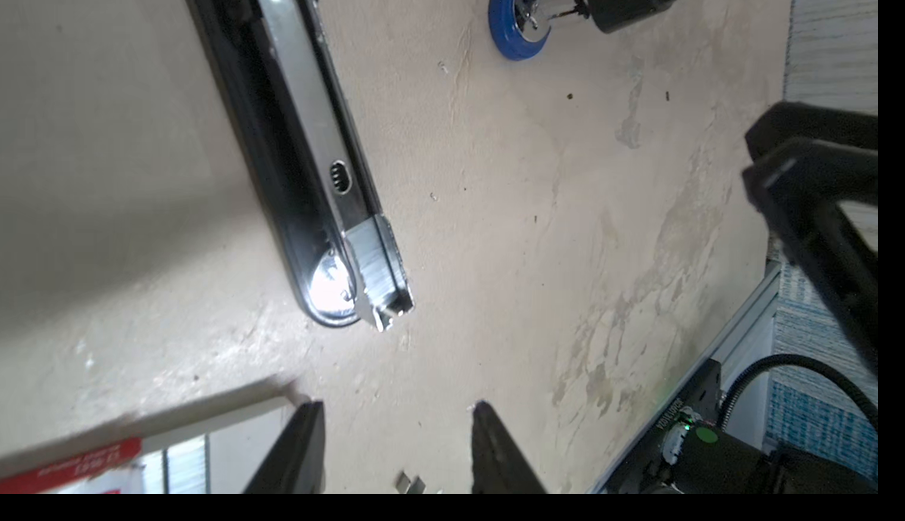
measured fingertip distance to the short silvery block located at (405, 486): 0.132 meters
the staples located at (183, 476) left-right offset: left: 0.068 meters
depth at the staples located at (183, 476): 0.132 meters
